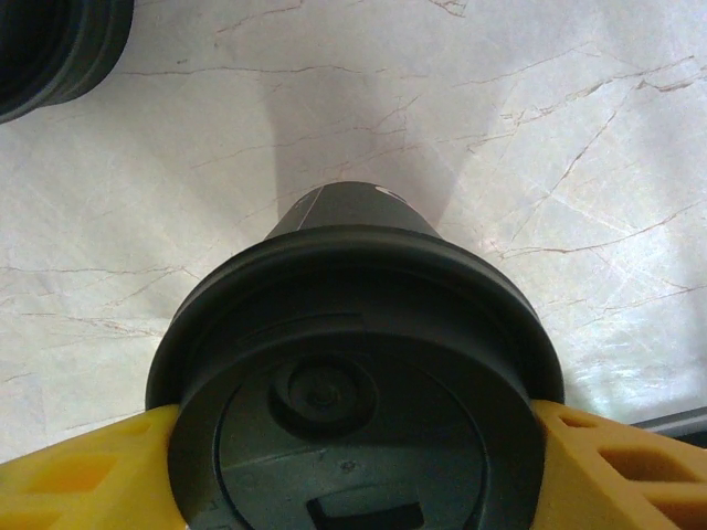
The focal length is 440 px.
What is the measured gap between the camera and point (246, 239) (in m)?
0.190

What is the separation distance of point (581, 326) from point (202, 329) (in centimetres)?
19.2

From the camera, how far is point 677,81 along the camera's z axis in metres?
0.166

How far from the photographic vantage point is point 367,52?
161 mm

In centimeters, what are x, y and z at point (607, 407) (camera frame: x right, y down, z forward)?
(14.0, 7.7, 23.2)

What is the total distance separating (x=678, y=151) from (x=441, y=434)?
17.5 cm

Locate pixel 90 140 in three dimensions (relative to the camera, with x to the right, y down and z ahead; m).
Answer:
(-0.103, -0.050, 0.172)

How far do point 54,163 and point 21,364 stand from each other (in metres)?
0.109

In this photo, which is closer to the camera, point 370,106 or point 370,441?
point 370,441

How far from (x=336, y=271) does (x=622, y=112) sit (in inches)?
6.18

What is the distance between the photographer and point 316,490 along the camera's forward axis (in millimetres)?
81

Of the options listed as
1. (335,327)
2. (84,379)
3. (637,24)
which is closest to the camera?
(335,327)

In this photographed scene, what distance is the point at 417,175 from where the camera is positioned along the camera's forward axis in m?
0.180

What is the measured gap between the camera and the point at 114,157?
174 millimetres

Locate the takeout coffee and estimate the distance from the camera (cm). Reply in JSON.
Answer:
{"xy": [354, 331], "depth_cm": 6.6}

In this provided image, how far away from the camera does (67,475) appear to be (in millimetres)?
71

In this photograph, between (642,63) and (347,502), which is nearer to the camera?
(347,502)

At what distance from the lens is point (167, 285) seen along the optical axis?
7.80 inches
